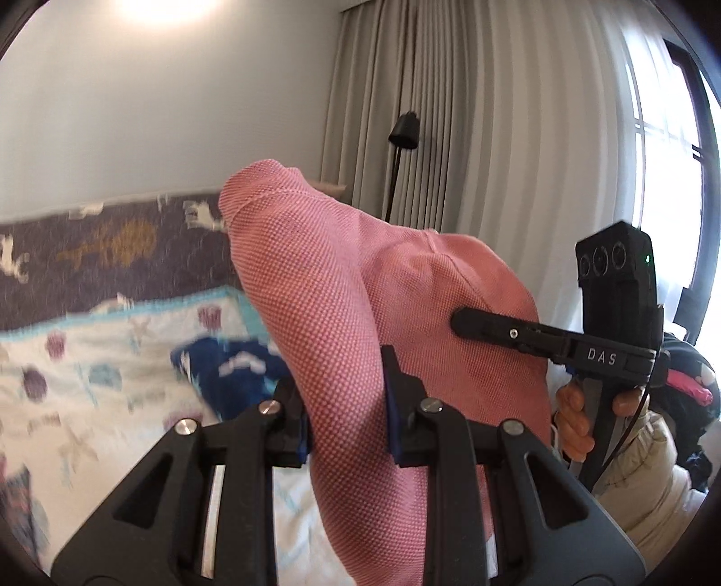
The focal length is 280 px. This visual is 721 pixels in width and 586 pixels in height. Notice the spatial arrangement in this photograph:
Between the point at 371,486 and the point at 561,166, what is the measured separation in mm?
1254

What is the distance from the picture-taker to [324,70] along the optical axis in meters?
1.385

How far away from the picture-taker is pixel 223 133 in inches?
44.74

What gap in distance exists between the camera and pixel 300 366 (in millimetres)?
80

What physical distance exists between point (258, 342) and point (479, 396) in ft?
1.691

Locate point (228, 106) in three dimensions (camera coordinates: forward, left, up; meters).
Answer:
(1.098, 0.608, 0.901)

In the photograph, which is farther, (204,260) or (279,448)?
(204,260)

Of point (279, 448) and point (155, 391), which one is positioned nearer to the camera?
point (279, 448)

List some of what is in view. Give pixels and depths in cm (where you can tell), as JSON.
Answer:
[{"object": "pink garment", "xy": [343, 315], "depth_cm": 8.7}, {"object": "seashell quilt", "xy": [90, 360]}]

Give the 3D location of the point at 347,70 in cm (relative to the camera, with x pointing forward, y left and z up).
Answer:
(137.1, 1.1, 135.0)

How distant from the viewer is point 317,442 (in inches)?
2.83

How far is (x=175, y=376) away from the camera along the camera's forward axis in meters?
0.600

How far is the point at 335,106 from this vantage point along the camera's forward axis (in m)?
1.490

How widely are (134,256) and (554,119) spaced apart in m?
1.740

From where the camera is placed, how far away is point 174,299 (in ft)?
2.635

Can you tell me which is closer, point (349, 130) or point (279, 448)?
point (279, 448)

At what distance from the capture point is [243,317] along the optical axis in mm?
911

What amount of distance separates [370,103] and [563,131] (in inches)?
39.42
